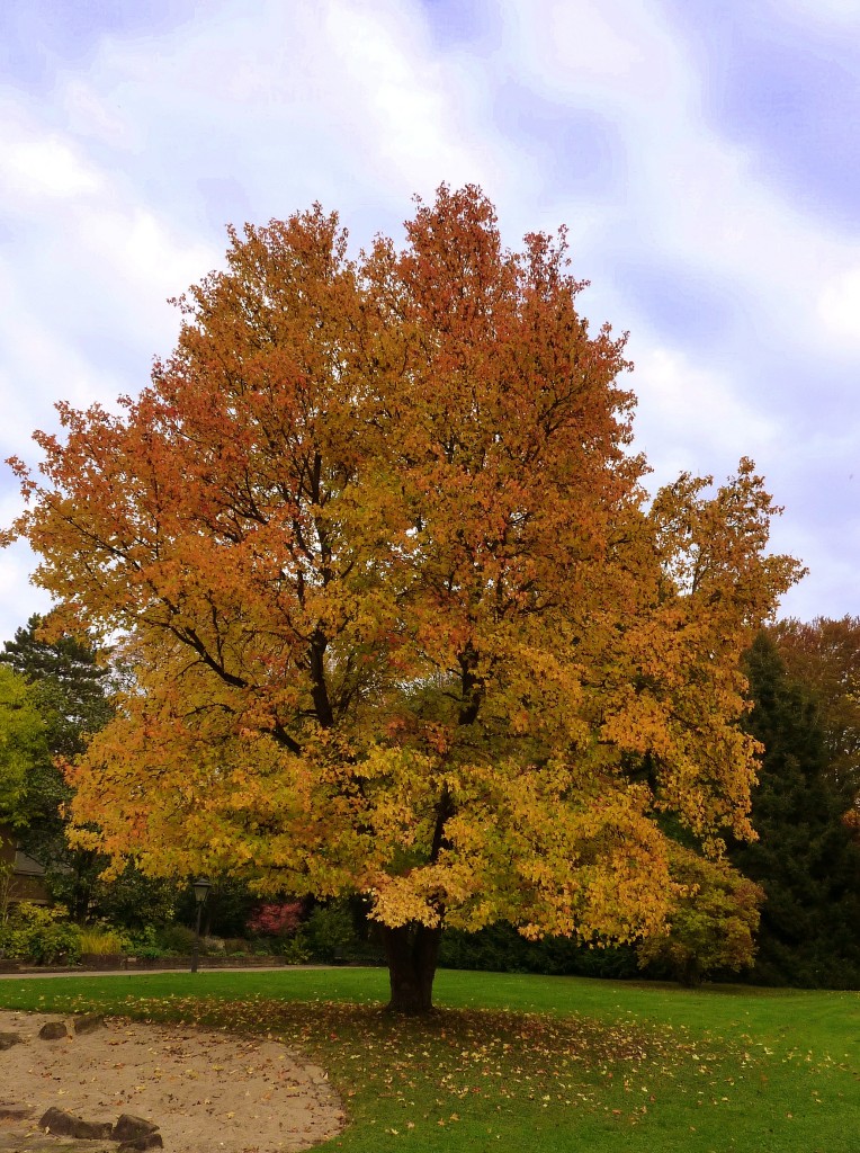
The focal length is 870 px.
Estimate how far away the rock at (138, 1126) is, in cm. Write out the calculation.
Opposite edges: (112, 1128), (159, 1128)
Real size ≈ 40.5 cm
Size in the image = 159 - 112 = 47 px
Depth = focal length · real size / size in the image = 870 · 40.5 / 47 = 749.7 cm
